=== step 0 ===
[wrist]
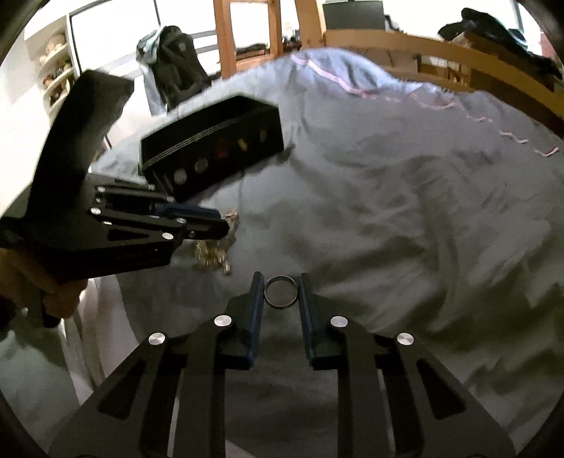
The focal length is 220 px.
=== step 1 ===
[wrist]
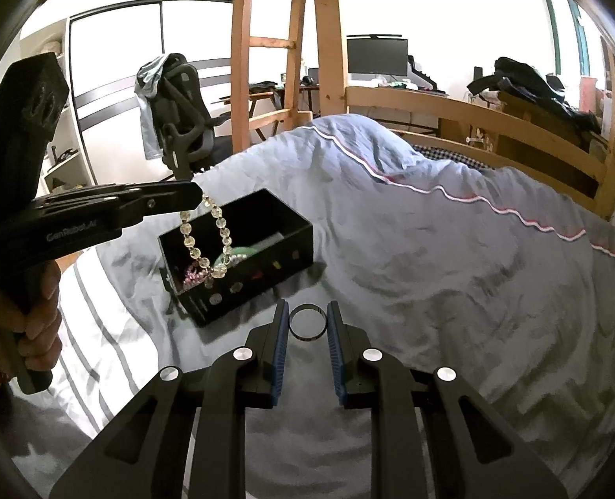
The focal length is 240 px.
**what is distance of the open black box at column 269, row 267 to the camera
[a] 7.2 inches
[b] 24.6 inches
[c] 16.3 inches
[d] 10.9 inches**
[d] 10.9 inches

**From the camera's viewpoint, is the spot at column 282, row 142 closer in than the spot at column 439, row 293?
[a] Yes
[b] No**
[b] No

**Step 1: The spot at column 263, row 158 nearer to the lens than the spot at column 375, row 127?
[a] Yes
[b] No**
[a] Yes

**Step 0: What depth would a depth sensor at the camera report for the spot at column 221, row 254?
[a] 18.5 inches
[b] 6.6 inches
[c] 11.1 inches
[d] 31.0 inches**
[b] 6.6 inches

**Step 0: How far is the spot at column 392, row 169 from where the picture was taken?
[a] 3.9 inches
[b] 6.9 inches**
[b] 6.9 inches

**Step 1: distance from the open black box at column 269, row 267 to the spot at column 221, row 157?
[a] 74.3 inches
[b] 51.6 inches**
[b] 51.6 inches

